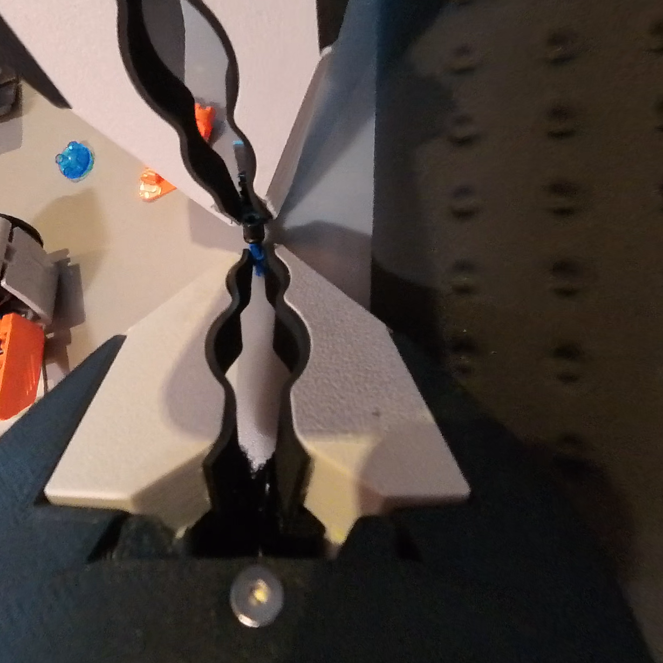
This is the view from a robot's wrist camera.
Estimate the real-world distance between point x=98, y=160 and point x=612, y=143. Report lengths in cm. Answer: About 17.9 cm
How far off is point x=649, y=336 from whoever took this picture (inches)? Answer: About 4.7 in
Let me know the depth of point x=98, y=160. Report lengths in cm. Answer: About 16.7 cm
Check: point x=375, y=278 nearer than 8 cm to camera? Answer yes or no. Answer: No
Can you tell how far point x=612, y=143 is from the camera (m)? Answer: About 0.122 m
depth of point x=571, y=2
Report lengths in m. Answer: About 0.125 m
